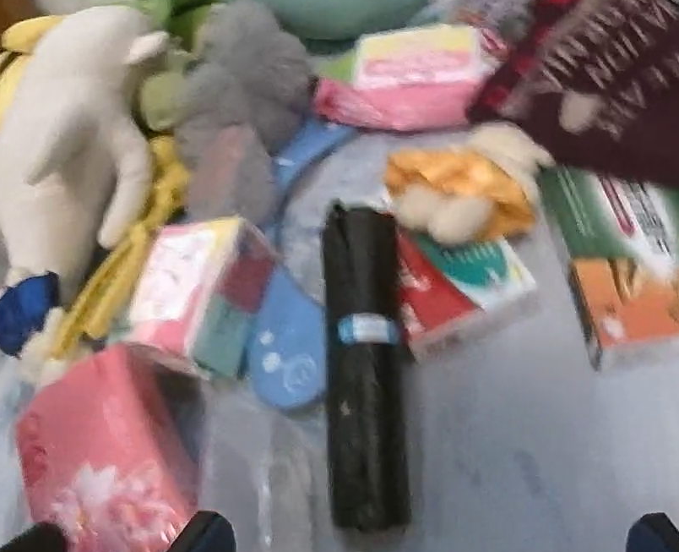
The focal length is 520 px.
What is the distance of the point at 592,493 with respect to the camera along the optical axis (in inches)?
7.29

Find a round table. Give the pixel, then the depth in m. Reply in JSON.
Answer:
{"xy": [611, 469], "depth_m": 0.188}

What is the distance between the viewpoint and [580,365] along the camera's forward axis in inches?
8.74

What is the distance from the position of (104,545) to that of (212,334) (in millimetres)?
119

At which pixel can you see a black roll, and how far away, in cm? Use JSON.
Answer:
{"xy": [366, 368], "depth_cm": 20.9}

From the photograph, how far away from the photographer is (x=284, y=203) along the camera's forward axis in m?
0.35

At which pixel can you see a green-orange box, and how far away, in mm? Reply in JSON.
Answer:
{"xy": [653, 266], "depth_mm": 221}

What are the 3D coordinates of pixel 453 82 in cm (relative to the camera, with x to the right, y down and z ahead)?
(7.4, -13.7, 34.0)

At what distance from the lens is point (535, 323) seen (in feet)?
0.80

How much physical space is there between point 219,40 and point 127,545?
1.076ft

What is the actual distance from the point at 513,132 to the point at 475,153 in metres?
0.04

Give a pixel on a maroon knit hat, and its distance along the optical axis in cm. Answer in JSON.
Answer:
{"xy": [627, 97], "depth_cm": 27.3}

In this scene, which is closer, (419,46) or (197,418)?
(197,418)

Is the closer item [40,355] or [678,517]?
[678,517]

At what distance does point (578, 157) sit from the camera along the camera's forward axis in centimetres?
26.2

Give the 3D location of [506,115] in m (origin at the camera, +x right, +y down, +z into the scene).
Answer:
(0.096, -0.100, 0.294)

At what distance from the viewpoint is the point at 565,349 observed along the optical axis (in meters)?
0.23

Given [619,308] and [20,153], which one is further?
[20,153]

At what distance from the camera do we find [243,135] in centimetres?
34.1

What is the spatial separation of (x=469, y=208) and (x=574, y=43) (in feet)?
0.46

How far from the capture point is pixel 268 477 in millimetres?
231

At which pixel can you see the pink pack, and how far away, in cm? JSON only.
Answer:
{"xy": [104, 461], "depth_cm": 19.9}
